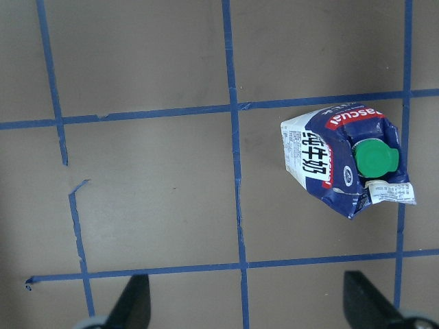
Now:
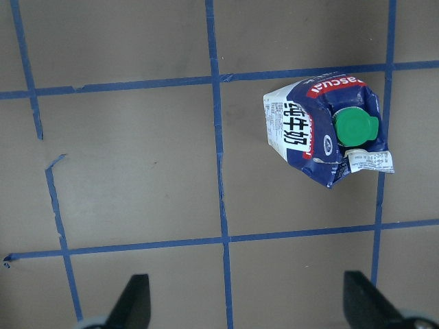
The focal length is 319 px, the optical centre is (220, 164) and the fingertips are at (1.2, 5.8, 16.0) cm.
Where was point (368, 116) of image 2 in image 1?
[388, 147]
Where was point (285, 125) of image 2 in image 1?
[304, 153]
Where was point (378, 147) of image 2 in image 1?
[399, 179]
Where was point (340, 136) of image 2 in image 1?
[360, 167]
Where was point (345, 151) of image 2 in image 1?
[365, 182]
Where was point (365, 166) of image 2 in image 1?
[386, 197]
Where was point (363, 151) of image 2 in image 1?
[384, 182]
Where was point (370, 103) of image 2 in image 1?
[389, 134]
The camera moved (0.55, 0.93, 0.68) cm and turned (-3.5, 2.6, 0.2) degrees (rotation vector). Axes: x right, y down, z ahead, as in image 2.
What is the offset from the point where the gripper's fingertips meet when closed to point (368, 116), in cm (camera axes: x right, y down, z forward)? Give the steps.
In image 1: (388, 147)
Lens distortion: small, but the shift is too small to rely on once the turn is undone
Depth ≈ 25.7 cm
Right of the camera = (x - centre x) × depth / focal length = (368 - 220) × 25.7 / 319 = 11.9 cm
Down from the camera = (y - centre y) × depth / focal length = (116 - 164) × 25.7 / 319 = -3.9 cm
Offset = (right, down, depth) - fingertips = (11.9, -3.9, 25.7) - (1.2, 5.8, 16.0) = (10.7, -9.7, 9.7) cm
Between the fingers? no
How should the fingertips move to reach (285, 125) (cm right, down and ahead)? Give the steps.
In image 1: (304, 153)
Lens distortion: small
With the camera's turn undone = (304, 153) rotated by (3.5, -2.6, -0.2) degrees = (289, 133)
Shift in y = 133 - 125 = 8 px, too small to triangulate
Depth ≈ 34.1 cm
Right of the camera = (x - centre x) × depth / focal length = (285 - 220) × 34.1 / 319 = 6.9 cm
Down from the camera = (y - centre y) × depth / focal length = (125 - 164) × 34.1 / 319 = -4.2 cm
Offset = (right, down, depth) - fingertips = (6.9, -4.2, 34.1) - (1.2, 5.8, 16.0) = (5.7, -10.0, 18.1) cm
Between the fingers? no
